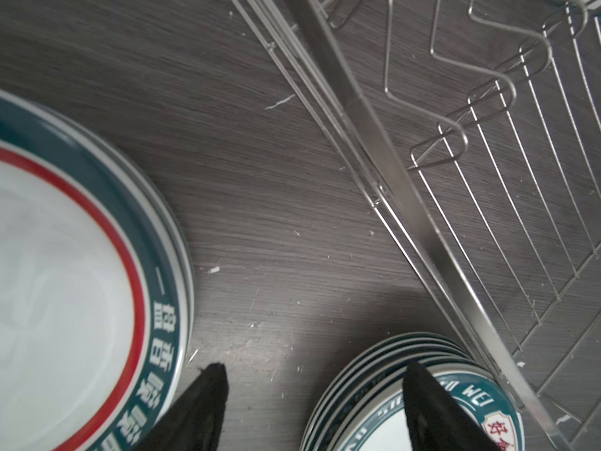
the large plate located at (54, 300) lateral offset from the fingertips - Left by 5.1 inches.
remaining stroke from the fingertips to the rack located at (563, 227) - 7.3 inches.
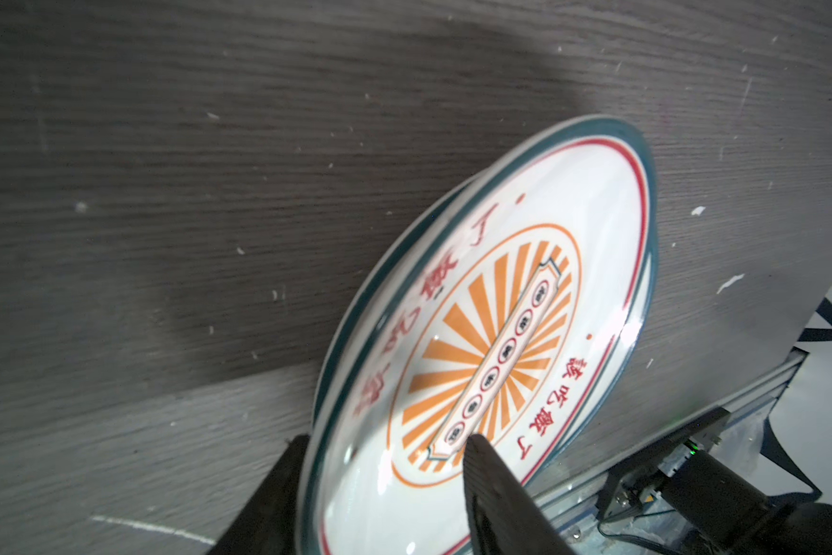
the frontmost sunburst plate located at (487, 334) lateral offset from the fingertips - Right by 1.5 inches.
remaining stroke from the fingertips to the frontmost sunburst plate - 1.3 inches.
